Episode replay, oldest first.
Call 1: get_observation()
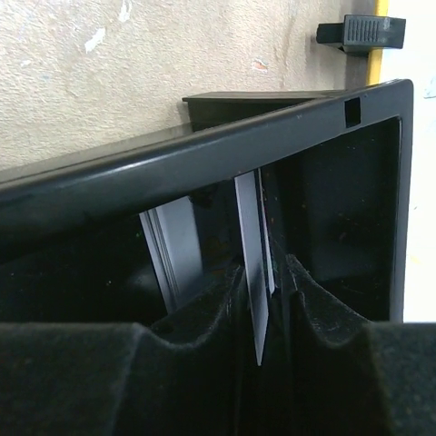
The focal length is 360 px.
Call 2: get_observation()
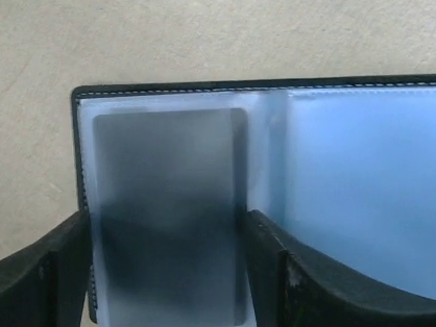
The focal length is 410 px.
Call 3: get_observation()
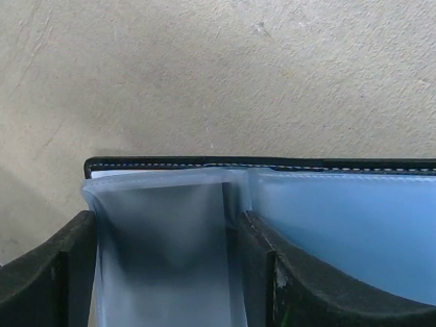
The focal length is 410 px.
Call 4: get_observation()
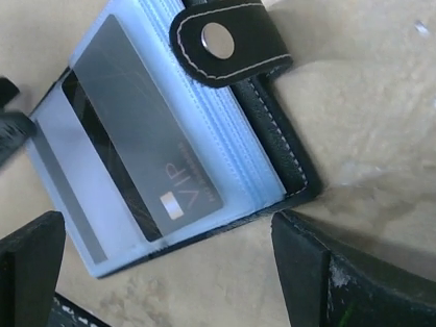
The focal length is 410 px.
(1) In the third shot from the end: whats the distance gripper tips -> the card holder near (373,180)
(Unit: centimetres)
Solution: 7.1 cm
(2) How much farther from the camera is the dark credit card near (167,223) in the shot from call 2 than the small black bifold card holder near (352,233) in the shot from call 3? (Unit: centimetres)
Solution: 2.2 cm
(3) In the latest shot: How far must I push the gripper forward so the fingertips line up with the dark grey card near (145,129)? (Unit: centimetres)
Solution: 3.8 cm
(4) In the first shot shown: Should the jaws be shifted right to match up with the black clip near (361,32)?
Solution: yep
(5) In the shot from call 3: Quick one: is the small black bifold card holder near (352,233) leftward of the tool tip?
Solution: nope
